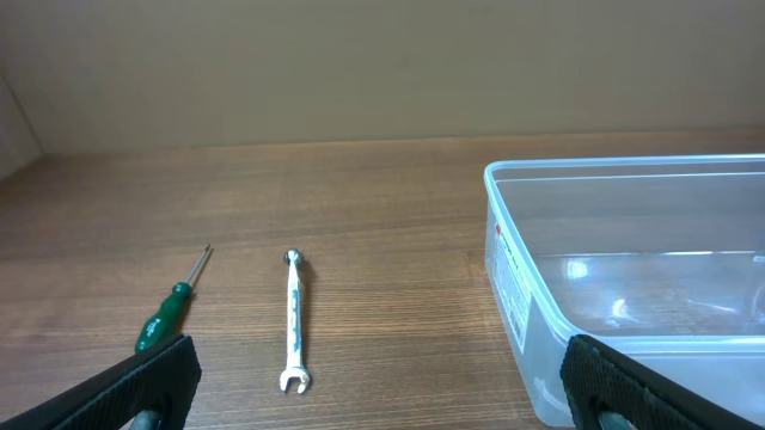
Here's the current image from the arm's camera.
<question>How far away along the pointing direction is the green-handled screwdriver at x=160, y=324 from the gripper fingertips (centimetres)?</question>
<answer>16.0 centimetres.</answer>
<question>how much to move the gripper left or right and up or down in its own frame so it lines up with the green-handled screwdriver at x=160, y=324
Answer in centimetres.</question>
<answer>Left by 17.2 centimetres and down by 13.4 centimetres.</answer>
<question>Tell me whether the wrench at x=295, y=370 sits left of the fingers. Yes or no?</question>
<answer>Yes.</answer>
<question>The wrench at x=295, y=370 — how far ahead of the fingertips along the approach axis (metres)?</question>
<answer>0.124 metres.</answer>
